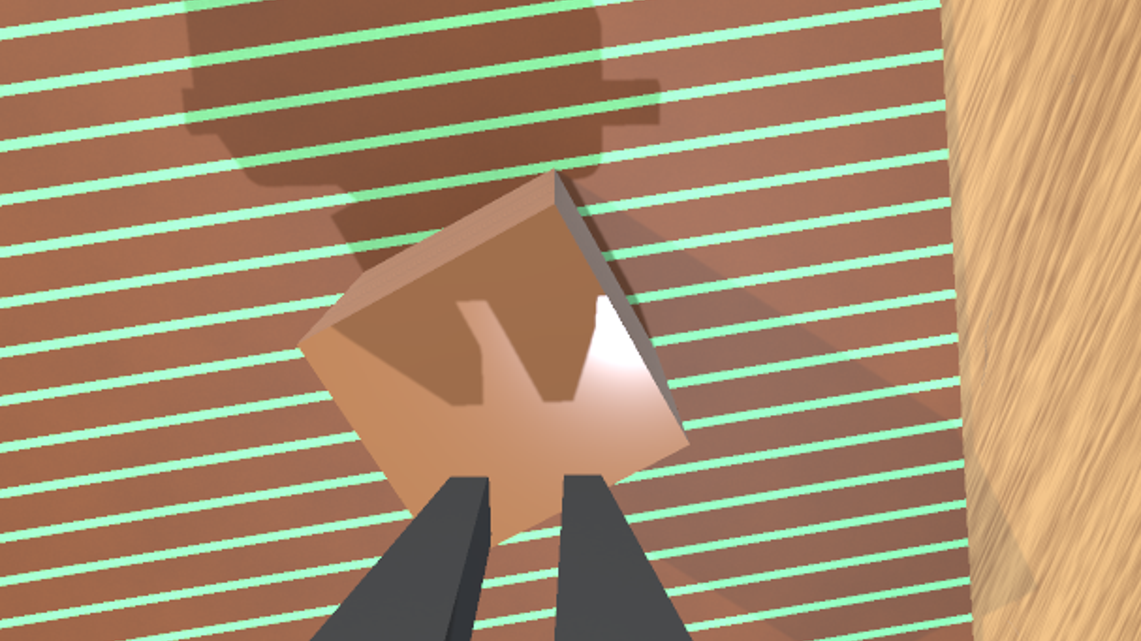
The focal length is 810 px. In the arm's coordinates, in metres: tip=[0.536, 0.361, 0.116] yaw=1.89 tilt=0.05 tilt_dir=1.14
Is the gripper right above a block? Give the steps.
Block: at (499, 361)
Spot straight below the gripper: (532, 417)
Error right in the picture ≈ -0.006 m
Error up in the picture ≈ 0.013 m
Picture right, in the arm's axes = (cos(yaw), sin(yaw)) = (cos(1.89), sin(1.89)) = (-0.314, 0.949)
Picture up, in the arm's axes = (-sin(yaw), cos(yaw)) = (-0.949, -0.314)
Move = error right × picture right + error up × picture up = -0.006 × (-0.314, 0.949) + 0.013 × (-0.949, -0.314) = (-0.010, -0.010) m
Target = tip + move = (0.536, 0.361) + (-0.010, -0.010) = (0.526, 0.351) m
Length of the move = √((-0.010)² + (-0.010)²) = 0.014 m
Lined up (within 0.02 m)? 0.014 < 0.02, so yes
